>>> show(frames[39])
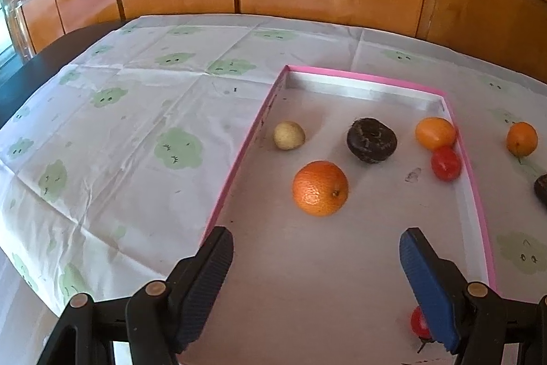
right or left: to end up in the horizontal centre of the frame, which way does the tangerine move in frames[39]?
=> Left.
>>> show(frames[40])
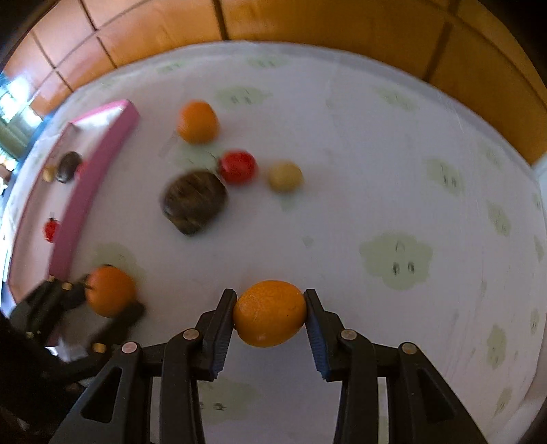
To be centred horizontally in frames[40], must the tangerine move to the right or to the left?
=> Right.
